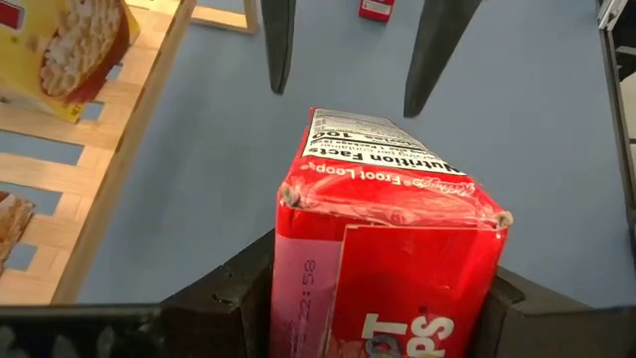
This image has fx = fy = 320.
Input: How far is pixel (389, 91) from where the picture was taken? Reply in plain English.
Output: About 15.6 inches.
Input: How far is pixel (507, 179) from where the picture was taken? Reply in plain English.
Output: About 14.7 inches.
Input: How far is pixel (515, 245) from where the picture was taken? Reply in plain English.
Output: About 13.7 inches.
Input: How far is pixel (127, 275) from where the picture was taken? Reply in plain English.
Output: About 12.0 inches.
Input: How far is pixel (264, 241) from where the picture was taken? Reply in plain English.
Output: About 3.5 inches.
Input: How far is pixel (388, 180) from where the picture was taken? Reply in plain English.
Output: About 2.7 inches.
Input: Quick one: depth of pixel (342, 102)? Reply in plain English.
Output: Roughly 15.2 inches from the viewpoint.
